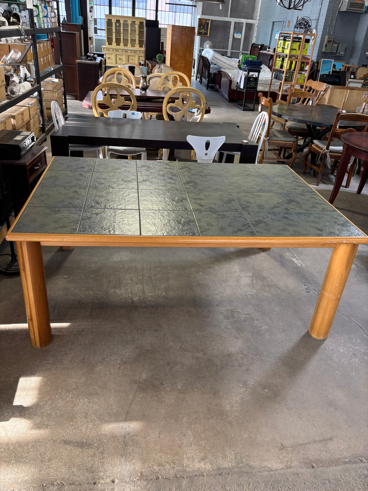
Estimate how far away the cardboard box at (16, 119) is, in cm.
435.9
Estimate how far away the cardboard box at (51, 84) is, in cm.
618.0
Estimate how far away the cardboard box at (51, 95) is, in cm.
622.3
